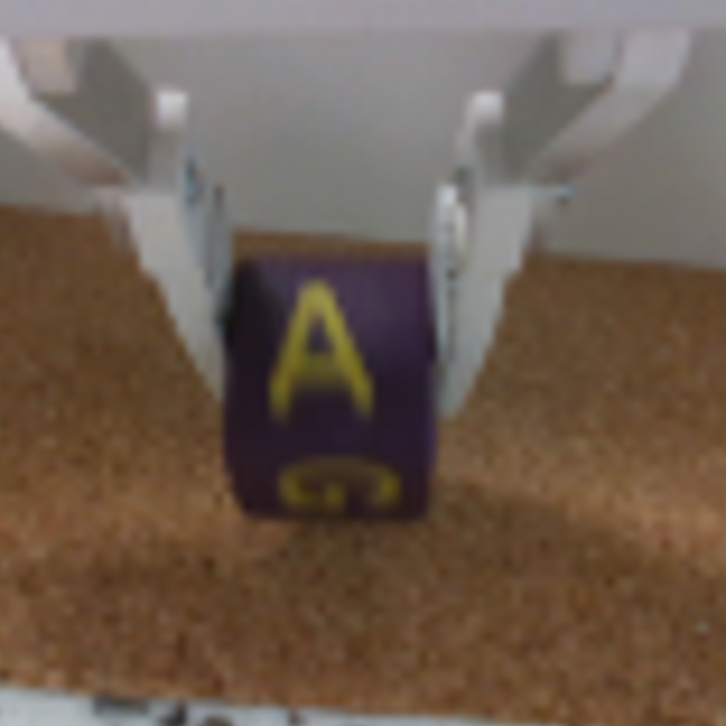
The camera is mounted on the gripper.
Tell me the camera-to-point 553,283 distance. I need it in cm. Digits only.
34.7
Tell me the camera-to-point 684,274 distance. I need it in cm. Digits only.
37.6
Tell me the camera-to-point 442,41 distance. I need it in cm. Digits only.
36.9
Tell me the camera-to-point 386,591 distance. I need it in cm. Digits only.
16.7
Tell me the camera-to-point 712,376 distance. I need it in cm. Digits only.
27.8
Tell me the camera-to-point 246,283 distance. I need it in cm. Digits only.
17.0
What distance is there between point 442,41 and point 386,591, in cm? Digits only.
25.9
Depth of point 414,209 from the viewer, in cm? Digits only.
39.0
